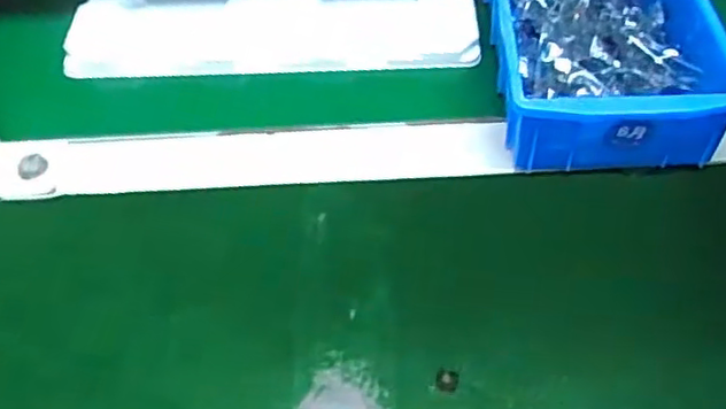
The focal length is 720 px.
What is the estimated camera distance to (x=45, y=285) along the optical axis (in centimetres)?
40.7

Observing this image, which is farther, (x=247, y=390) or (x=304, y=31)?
(x=304, y=31)

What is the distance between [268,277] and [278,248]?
19 mm

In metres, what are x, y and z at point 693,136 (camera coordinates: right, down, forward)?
(0.192, -0.039, 0.403)

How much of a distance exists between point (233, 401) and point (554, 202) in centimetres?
20.6

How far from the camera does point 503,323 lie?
0.377m

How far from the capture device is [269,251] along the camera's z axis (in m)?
0.410

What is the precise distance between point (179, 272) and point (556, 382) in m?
0.206

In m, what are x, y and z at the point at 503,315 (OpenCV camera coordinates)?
(0.074, 0.058, 0.379)

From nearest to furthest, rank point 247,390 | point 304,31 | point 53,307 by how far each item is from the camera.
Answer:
point 247,390 < point 53,307 < point 304,31

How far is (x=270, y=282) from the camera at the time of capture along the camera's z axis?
0.398 meters

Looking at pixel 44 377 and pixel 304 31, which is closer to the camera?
pixel 44 377

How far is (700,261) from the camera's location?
37.9 cm

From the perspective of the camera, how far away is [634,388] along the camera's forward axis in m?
0.350

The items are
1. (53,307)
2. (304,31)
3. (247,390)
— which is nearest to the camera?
(247,390)

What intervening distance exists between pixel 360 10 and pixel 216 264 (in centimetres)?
22.0

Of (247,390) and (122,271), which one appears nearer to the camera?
(247,390)

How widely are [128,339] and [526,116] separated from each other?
0.237m

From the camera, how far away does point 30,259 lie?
1.372 ft

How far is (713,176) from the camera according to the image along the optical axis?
41.5cm

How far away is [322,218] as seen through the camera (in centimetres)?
41.8

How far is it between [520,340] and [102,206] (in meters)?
0.251

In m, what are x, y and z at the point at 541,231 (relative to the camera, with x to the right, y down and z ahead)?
(0.102, 0.015, 0.408)
